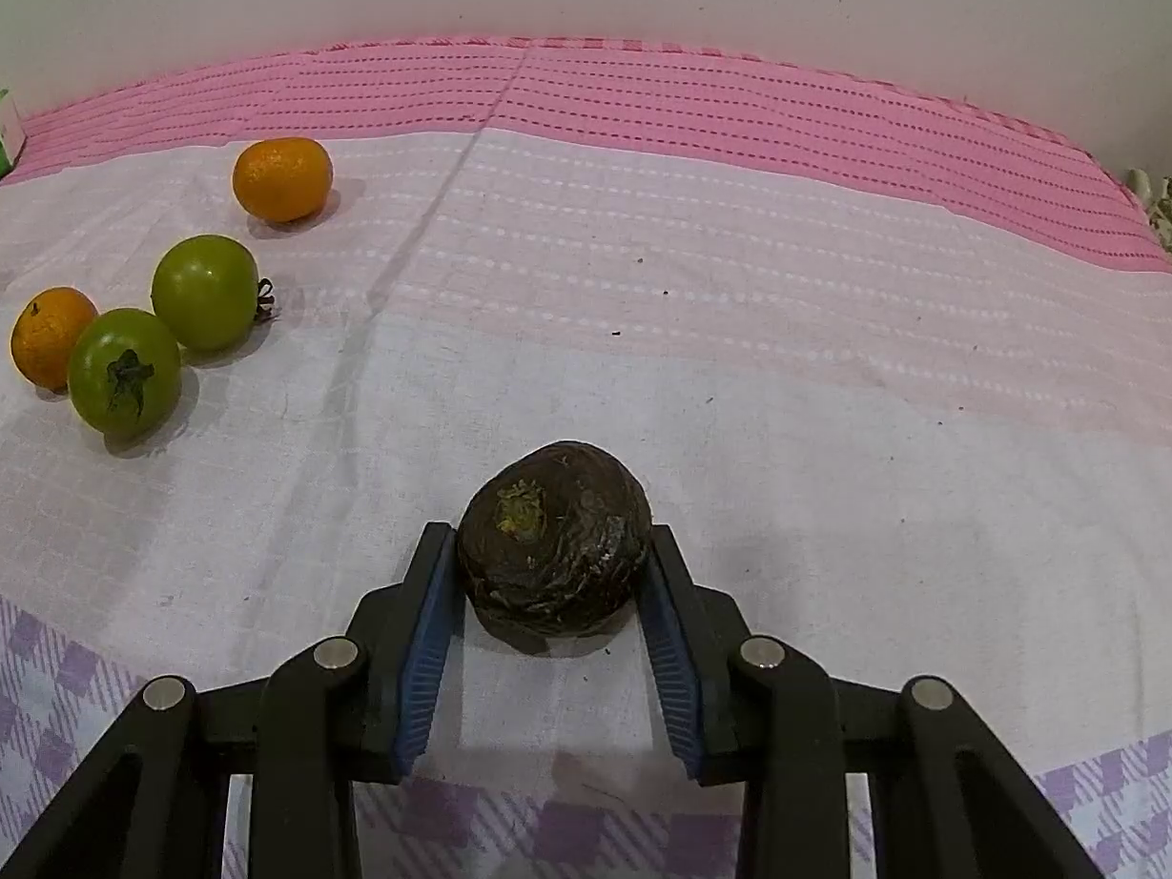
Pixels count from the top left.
If the camera image is displayed rotated a half-turn, which side, left or right, would the tomato @ (122, 370) be on relative to the dark fruit @ (551, 546)? Format: JSON -> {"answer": "right"}
Shifting the dark fruit @ (551, 546) which way, right or left in the camera view, would widen the horizontal gap between it and the tomato @ (122, 370)? Format: JSON -> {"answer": "right"}
Reading the picture as a north-up map, is the dark fruit @ (551, 546) further south than the tomato @ (122, 370)? Format: JSON -> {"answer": "yes"}
